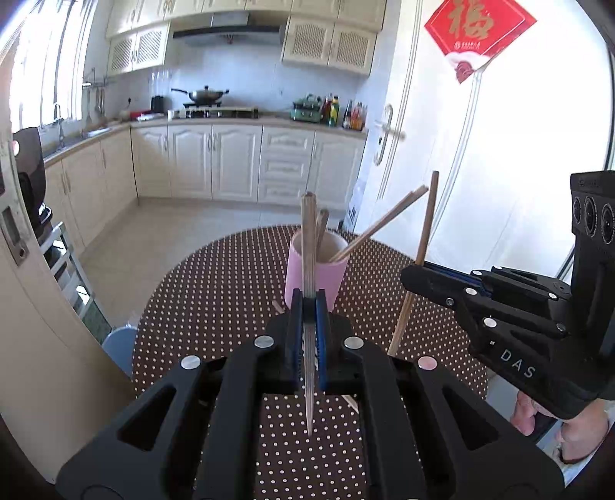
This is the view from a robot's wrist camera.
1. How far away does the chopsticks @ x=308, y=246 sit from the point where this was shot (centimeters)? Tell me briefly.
The camera sees the chopsticks @ x=308, y=246 at a depth of 11.0 cm.
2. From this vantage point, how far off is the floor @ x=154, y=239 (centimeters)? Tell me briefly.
The depth of the floor @ x=154, y=239 is 140.0 cm.
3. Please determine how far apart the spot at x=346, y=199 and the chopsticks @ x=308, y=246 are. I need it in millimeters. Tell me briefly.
The chopsticks @ x=308, y=246 lies at a distance from the spot at x=346, y=199 of about 1930 mm.
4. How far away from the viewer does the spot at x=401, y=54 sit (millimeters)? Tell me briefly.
From the lens, the spot at x=401, y=54 is about 617 mm away.
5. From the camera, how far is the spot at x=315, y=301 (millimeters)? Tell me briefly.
The range from the camera to the spot at x=315, y=301 is 111 mm.
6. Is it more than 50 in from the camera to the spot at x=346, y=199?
yes
